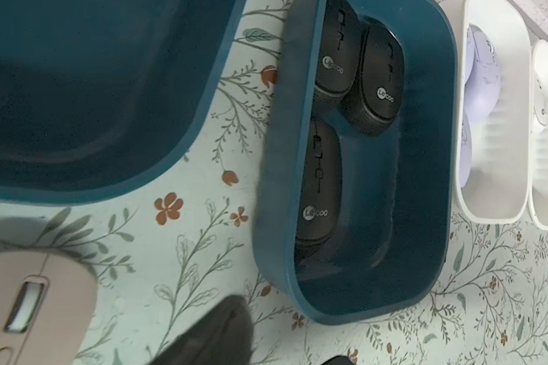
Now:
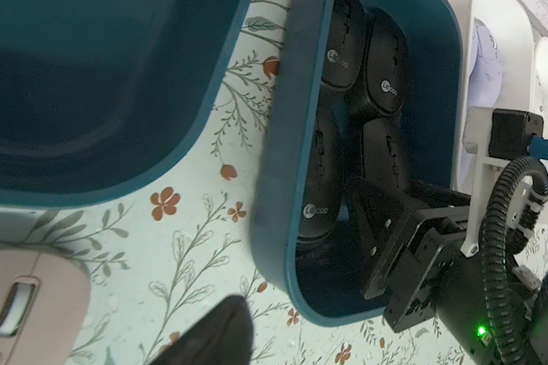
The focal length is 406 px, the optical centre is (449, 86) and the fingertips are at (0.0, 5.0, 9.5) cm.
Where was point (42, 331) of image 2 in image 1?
[51, 328]
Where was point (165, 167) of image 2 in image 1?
[166, 166]
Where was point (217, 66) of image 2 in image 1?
[213, 69]
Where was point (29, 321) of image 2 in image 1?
[39, 318]
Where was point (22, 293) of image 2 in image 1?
[31, 291]
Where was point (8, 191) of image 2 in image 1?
[17, 189]
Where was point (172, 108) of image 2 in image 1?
[171, 111]
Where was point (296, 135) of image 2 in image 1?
[292, 138]
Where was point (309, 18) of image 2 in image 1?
[303, 26]
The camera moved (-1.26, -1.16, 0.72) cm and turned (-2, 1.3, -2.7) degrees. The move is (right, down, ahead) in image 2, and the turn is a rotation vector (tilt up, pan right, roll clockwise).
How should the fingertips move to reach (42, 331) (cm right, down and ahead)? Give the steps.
In image 1: (51, 328)
Lens distortion: small
Without the rotation = (51, 328) rotated by (2, -1.3, 2.7) degrees = (30, 295)
Parallax in y = 295 - 331 = -36 px
Pixels from centre = 295 - 86 = 209 px
Depth = (focal length · move down - pixels from centre · move ahead) / parallax = (406 · (-1.16) - 209 · 0.72) / (-36) = (-470.96 - 150.48) / (-36) = -621.44 / (-36) = 17.3 cm
Right of the camera ≈ -17.4 cm
Down from the camera ≈ 9.9 cm
From the fingertips = (right, down, depth) - fingertips = (-17.4, 9.9, 17.3) - (0.0, 5.0, 9.5) = (-17.4, 4.9, 7.8) cm
Is that point where the fingertips would close? no
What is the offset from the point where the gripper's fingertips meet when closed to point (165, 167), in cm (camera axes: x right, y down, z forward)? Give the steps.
In image 1: (166, 166)
Lens distortion: small
Without the rotation = (166, 166) rotated by (2, -1.3, 2.7) degrees = (151, 139)
Parallax in y = 139 - 167 = -28 px
Pixels from centre = 139 - 86 = 53 px
Depth = (focal length · move down - pixels from centre · move ahead) / parallax = (406 · (-1.16) - 53 · 0.72) / (-28) = (-470.96 - 38.16) / (-28) = -509.12 / (-28) = 18.2 cm
Right of the camera ≈ -12.7 cm
Down from the camera ≈ 3.4 cm
From the fingertips = (right, down, depth) - fingertips = (-12.7, 3.4, 18.2) - (0.0, 5.0, 9.5) = (-12.7, -1.6, 8.7) cm
Is that point where the fingertips would close? no
